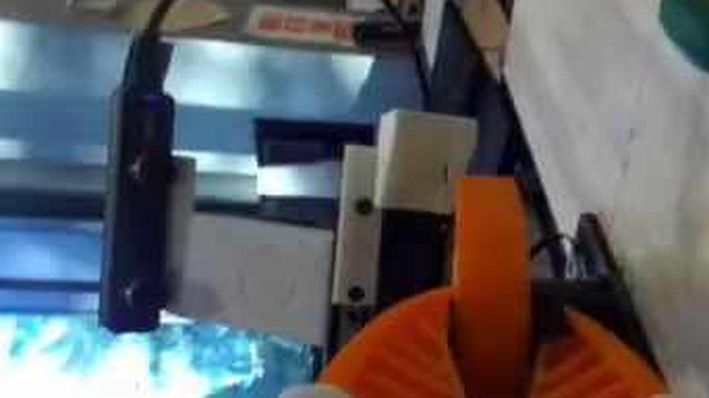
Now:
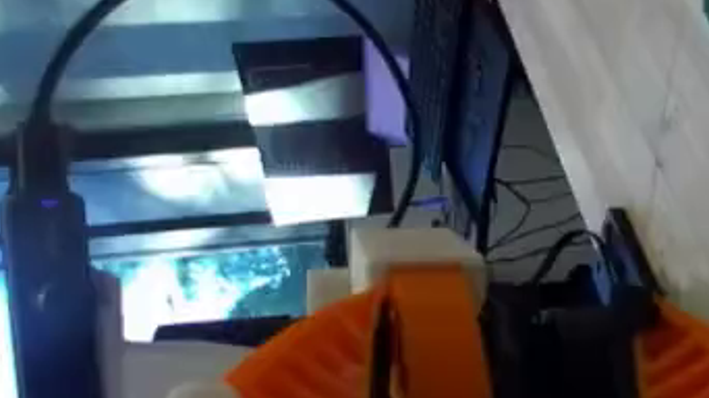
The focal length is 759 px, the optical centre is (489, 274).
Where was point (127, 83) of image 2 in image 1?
hidden
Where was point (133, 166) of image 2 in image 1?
hidden
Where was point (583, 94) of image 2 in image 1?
[569, 132]
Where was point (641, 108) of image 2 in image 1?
[614, 128]
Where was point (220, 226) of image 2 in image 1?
hidden
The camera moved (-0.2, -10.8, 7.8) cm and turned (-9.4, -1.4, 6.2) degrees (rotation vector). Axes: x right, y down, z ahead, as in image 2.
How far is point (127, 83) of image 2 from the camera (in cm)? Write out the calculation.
Same point in image 1: hidden, so can't triangulate
Estimated depth ≈ 330.9 cm
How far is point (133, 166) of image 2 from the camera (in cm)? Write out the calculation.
Same point in image 1: hidden, so can't triangulate
Estimated depth ≈ 353.4 cm
